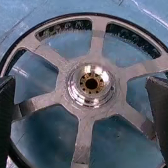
Q: What distance separates the spoked rotor seen at x=90, y=104 from the camera? Answer in cm.
A: 10.8 cm
Q: What's the depth to the spot at pixel x=79, y=162? Answer in cm.
A: 10.7 cm
Q: What's the distance to the spot at pixel x=23, y=12 from the camera position? Answer in cm.
A: 15.0 cm
Q: If I drew a straight line from the spoked rotor seen at x=90, y=104 to the spot at pixel x=15, y=163, how long would it be? Answer in cm.
A: 4.3 cm
Q: i need the depth for the spot at pixel x=74, y=8
Answer in cm.
A: 15.1 cm
